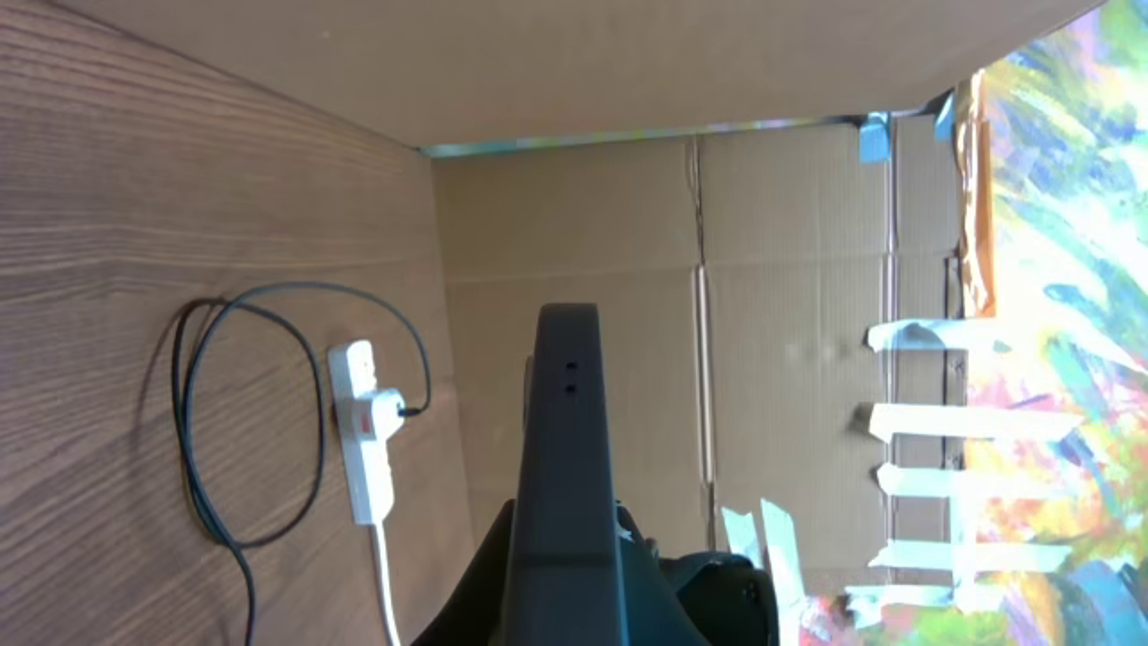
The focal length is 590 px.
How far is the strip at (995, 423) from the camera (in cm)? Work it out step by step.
Physical size: about 33.5 cm
Endpoints: (869, 423), (1078, 423)
Apparent size = 1078 - 869 = 209 px
Depth = focal length * physical size / apparent size = 590 * 33.5 / 209 = 94.6 cm
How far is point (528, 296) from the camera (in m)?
1.009
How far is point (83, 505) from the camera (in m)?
0.343
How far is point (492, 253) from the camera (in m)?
1.004
